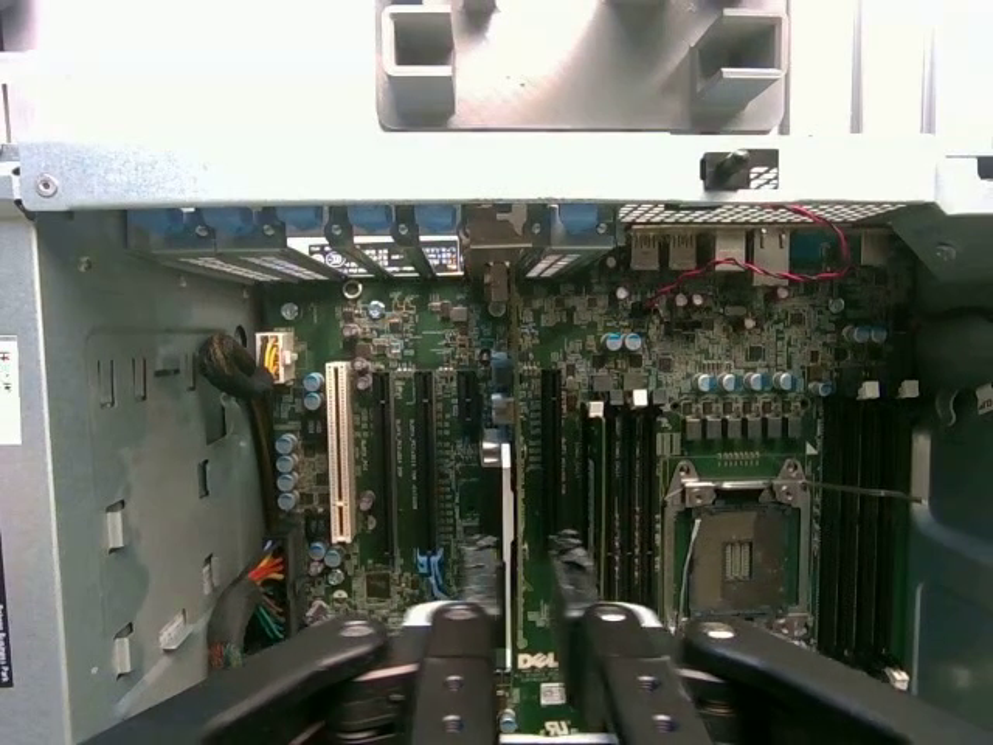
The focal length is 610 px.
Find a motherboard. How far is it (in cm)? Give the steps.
Pixel: (453, 419)
Edges: (305, 527), (833, 443)
Size in the image = √((833 - 305)² + (527 - 443)²) = 535 px
Real size ≈ 26.8 cm
Depth = focal length × real size / size in the image = 610 × 26.8 / 535 = 30.6 cm
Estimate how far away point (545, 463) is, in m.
0.30
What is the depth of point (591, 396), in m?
0.30
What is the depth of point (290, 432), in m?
0.30
